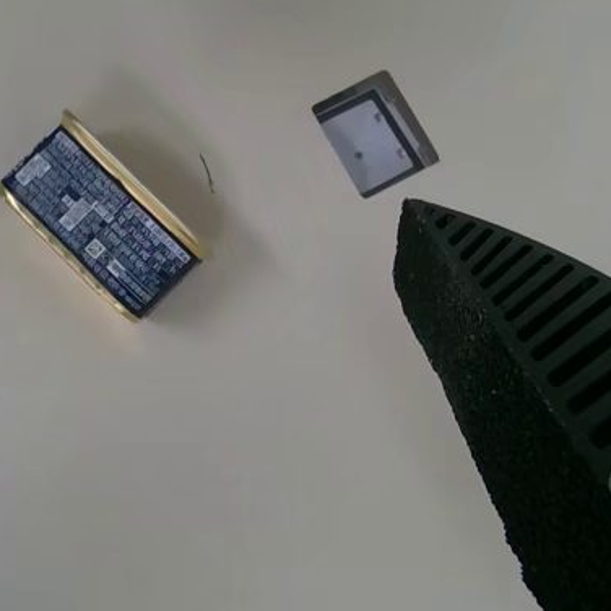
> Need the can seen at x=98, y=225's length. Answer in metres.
That's around 0.091 m.
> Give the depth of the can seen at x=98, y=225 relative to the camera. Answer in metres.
0.291 m from the camera.
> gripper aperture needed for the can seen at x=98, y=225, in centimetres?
About 4.9 cm.
